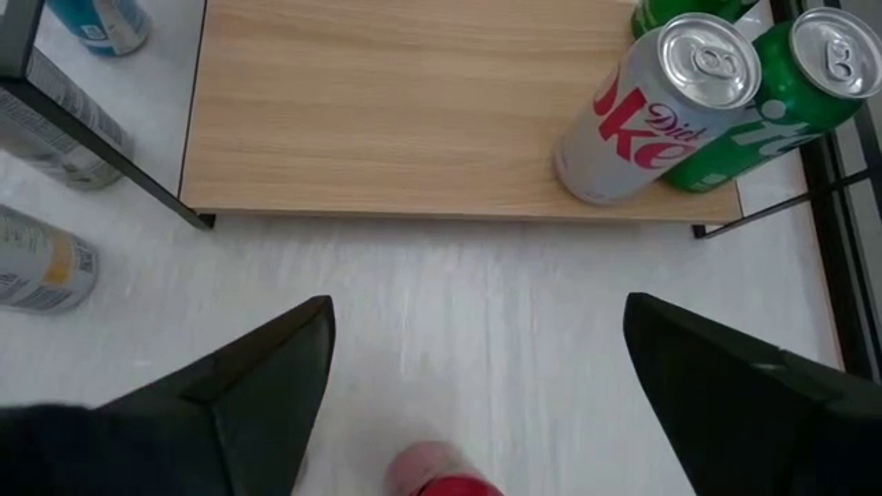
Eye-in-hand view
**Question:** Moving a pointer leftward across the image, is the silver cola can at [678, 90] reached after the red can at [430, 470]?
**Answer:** no

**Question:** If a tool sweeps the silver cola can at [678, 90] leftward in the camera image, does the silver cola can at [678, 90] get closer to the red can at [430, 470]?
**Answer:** yes

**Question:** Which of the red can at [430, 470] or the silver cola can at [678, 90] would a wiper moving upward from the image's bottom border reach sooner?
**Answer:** the red can

